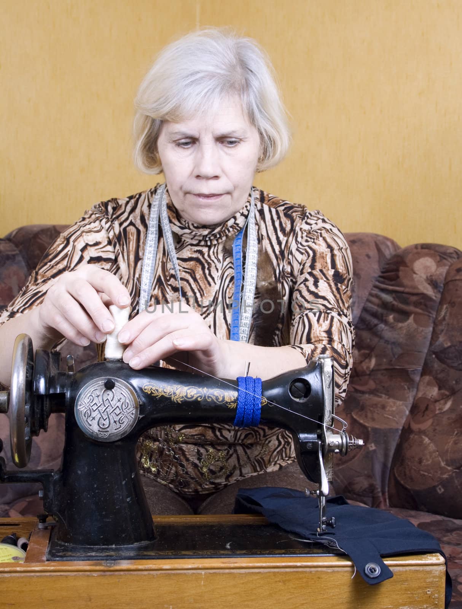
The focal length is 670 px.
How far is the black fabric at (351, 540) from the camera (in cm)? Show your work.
Opposite edges: (235, 501), (442, 556)
Real size ~ 29.7 cm
Apparent size = sqrt((442 - 235)**2 + (556 - 501)**2) = 214 px
Depth = focal length * real size / apparent size = 670 * 29.7 / 214 = 93.0 cm
